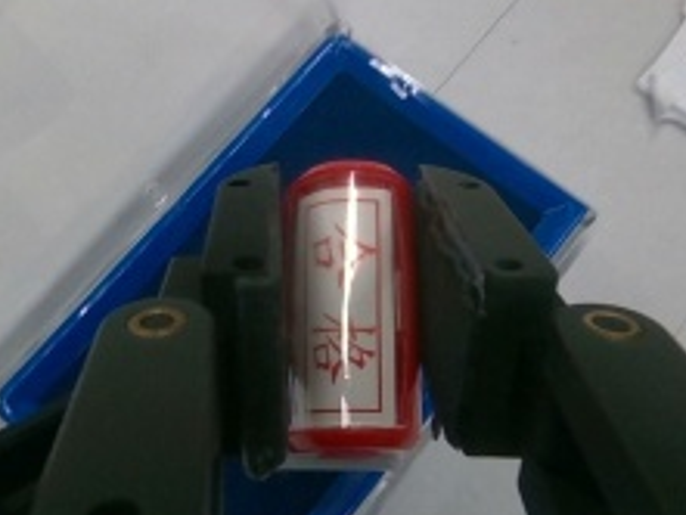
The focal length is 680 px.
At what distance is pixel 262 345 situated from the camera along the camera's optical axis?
0.085 metres

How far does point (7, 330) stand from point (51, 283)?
17 millimetres

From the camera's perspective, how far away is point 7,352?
17.3cm

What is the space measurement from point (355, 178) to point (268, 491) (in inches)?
3.22

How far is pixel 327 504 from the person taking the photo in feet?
0.498

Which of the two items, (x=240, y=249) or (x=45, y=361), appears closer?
(x=240, y=249)

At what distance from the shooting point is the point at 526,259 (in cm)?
8.7

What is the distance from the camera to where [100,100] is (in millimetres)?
196

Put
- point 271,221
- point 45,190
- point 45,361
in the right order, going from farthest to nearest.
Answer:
1. point 45,190
2. point 45,361
3. point 271,221

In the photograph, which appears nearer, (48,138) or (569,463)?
(569,463)

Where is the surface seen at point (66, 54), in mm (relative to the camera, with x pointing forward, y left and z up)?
(199, 83, 61)

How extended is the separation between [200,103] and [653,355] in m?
0.153

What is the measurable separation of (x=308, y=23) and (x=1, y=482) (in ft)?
0.552

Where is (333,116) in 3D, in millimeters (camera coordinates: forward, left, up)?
(181, 3, 37)

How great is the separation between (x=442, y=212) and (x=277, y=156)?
84mm

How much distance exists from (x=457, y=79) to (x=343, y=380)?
128 mm

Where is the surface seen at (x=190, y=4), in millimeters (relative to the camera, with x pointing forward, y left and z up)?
(206, 47, 77)

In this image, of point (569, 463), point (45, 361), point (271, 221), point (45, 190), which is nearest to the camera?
point (569, 463)

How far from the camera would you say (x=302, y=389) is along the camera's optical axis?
0.332 feet

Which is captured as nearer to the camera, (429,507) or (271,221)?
(271,221)

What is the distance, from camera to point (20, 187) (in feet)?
0.613

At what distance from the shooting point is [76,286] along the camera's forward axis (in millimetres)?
179

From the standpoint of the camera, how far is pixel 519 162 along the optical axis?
0.580ft
